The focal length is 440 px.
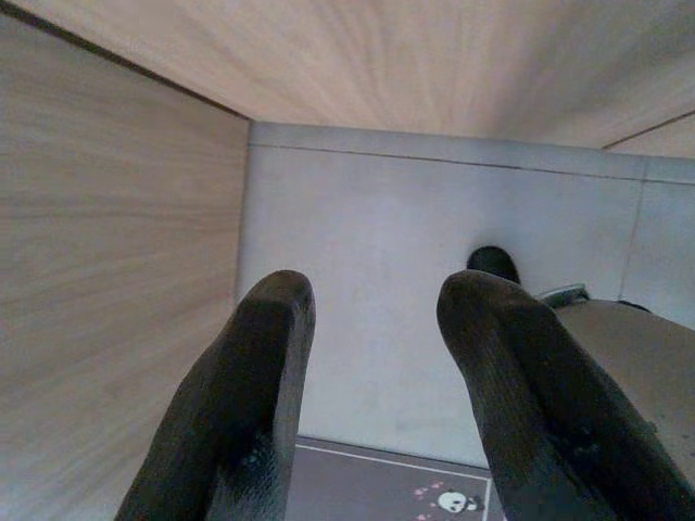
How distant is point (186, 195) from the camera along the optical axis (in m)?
0.546

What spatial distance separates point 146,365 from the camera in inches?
20.63

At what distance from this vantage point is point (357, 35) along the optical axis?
282 mm

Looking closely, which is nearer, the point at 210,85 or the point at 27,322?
the point at 27,322

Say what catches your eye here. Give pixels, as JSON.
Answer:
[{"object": "grey panel", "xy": [434, 282]}]

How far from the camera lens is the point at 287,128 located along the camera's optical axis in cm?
67.6

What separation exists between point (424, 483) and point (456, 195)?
0.474 m

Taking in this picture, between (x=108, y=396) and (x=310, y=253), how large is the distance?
1.118ft

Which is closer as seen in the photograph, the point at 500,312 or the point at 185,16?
the point at 500,312

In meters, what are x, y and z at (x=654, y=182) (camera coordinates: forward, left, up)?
(0.589, -0.411, 0.104)

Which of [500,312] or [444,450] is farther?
[444,450]

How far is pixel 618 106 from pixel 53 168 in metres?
0.480

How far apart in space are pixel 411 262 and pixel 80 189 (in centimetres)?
44.0

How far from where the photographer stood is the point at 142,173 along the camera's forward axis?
463mm

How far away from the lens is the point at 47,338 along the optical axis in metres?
0.382

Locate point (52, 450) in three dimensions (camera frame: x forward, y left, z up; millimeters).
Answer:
(409, 279, -179)

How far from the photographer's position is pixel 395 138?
0.646 m

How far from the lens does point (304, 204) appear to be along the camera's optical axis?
0.689 meters
